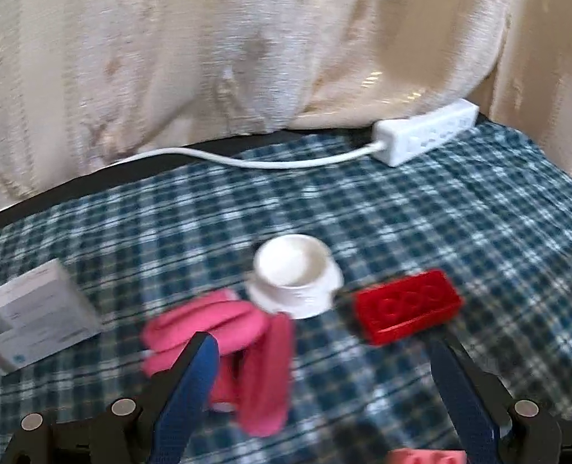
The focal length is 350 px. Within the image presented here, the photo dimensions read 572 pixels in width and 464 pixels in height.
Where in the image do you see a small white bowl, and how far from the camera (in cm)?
[294, 274], 22.6 cm

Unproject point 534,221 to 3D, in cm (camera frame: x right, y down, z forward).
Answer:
(24.6, -1.3, 28.1)

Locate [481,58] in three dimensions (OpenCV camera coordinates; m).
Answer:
(0.196, -0.184, 0.285)

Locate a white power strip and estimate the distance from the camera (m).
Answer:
(426, 131), 0.352 m

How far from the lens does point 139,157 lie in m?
0.377

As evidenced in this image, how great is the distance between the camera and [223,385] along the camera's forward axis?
17.1 cm

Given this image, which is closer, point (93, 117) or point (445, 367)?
point (445, 367)

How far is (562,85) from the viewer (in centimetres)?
38.4

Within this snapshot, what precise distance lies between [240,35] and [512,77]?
1.513 feet

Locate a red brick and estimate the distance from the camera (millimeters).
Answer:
(406, 308), 200 millimeters

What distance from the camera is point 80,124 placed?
0.313 meters

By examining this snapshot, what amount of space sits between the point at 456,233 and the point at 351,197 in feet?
0.330

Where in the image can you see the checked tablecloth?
(463,223)

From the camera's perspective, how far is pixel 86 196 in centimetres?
33.6

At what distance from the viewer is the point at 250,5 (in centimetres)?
23.8

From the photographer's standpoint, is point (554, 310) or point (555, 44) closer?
point (554, 310)

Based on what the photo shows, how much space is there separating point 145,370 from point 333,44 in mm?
339

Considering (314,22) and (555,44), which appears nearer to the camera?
(314,22)

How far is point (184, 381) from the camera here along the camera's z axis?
8.6 centimetres

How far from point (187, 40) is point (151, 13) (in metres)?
0.060

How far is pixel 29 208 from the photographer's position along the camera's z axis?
13.04 inches

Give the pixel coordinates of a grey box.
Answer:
[27,319]
